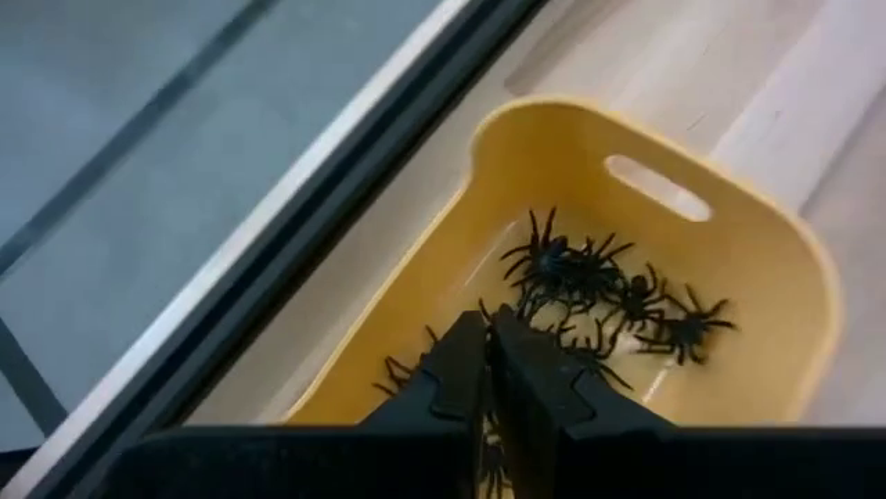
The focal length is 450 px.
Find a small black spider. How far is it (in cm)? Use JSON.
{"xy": [638, 293], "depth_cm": 15.9}
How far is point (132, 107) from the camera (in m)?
1.033
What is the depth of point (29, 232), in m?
0.996
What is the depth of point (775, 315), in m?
0.117
